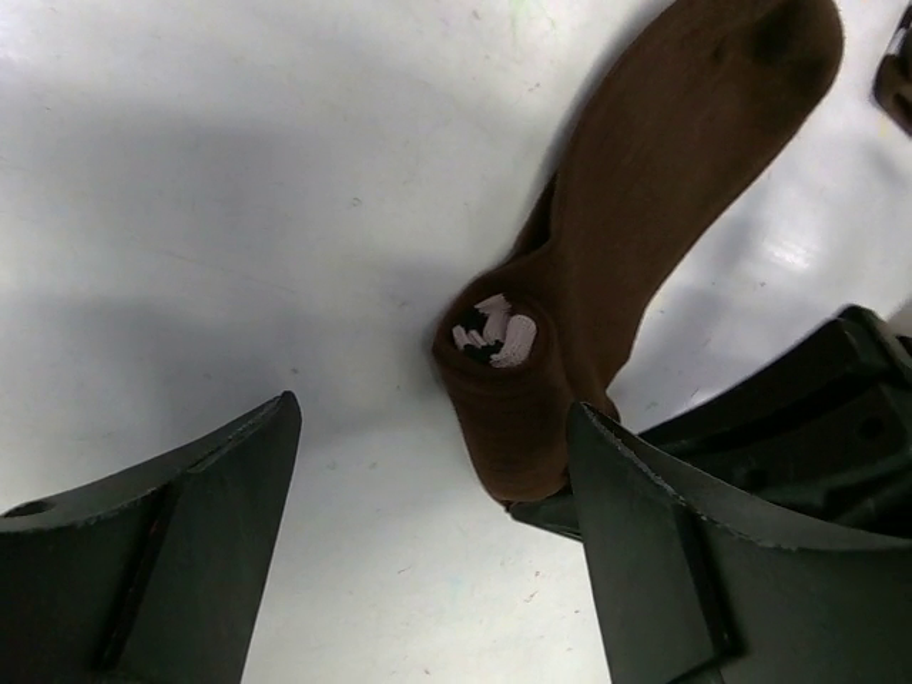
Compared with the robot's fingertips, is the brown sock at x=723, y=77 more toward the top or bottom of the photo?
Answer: top
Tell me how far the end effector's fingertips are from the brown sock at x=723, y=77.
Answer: 15.3 cm
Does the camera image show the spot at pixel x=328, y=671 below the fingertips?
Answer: yes
